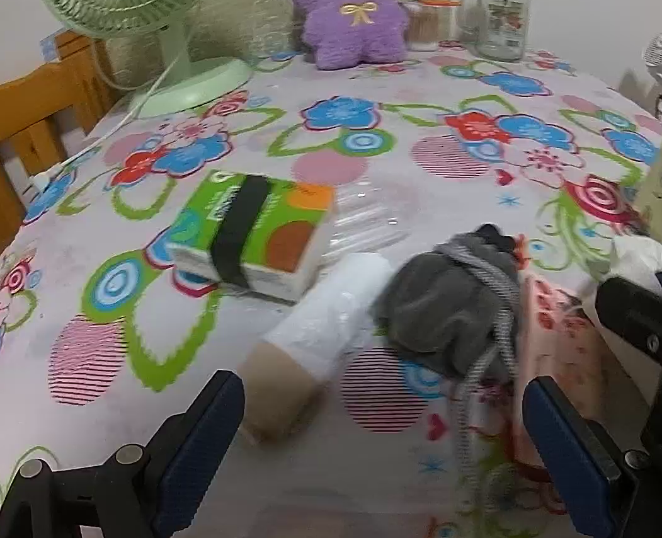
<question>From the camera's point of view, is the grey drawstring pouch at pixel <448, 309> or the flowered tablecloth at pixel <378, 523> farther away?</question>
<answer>The grey drawstring pouch</answer>
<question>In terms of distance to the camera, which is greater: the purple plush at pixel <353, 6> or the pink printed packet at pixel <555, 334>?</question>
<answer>The purple plush</answer>
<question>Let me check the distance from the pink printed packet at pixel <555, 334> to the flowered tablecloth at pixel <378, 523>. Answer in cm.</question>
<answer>9.5 cm</answer>
